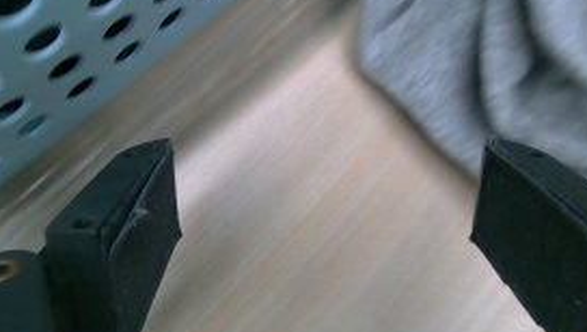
### Depth check: which is nearer the camera, the point at [553, 65] or the point at [562, 233]? Return JSON.
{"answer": "point at [562, 233]"}

### how about the point at [396, 246], is it farther than 62 millimetres from the camera
Return JSON.
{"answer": true}

### What's the distance to the point at [506, 309] from the camera position in millimeters? Return JSON.
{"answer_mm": 156}

### Please tell me the depth of the point at [570, 24] as seen from the camera. Measure in millimeters. Return JSON.
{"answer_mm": 133}

### I'd like the distance from the camera to the point at [249, 257]. Measure in millimeters. Return JSON.
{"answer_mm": 143}

### What's the depth of the point at [197, 141] in this frame in millimeters? Return JSON.
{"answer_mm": 145}

